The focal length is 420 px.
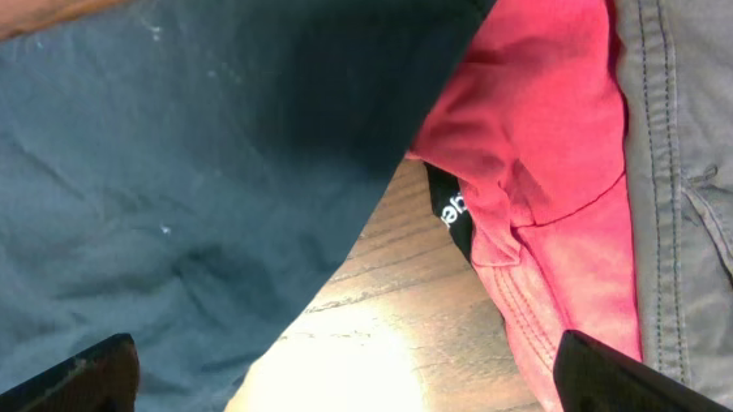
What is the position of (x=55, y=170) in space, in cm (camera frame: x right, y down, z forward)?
(-15.6, -1.8, 20.3)

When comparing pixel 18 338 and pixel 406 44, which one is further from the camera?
pixel 18 338

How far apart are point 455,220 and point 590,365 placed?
0.340 ft

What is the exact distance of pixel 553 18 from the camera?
0.171m

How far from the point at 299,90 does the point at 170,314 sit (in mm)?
127

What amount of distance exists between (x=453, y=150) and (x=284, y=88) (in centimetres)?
7.9

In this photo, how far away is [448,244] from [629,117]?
0.085 m

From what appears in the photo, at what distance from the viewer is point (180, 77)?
0.193 m

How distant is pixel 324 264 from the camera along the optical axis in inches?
7.78

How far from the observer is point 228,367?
203mm

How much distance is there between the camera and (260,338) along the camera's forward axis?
0.202m

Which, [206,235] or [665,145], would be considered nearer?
[665,145]

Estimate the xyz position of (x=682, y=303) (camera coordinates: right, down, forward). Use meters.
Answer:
(0.118, 0.036, 0.163)

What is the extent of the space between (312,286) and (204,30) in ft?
0.417

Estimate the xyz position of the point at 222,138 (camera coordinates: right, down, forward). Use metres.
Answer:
(-0.068, -0.031, 0.195)

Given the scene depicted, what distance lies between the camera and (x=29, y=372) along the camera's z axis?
0.700 feet

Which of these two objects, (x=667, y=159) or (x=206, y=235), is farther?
(x=206, y=235)

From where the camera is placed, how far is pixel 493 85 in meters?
0.169

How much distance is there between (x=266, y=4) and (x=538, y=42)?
0.114 m

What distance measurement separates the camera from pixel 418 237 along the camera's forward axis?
0.195 meters

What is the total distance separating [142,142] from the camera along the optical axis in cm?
19.9
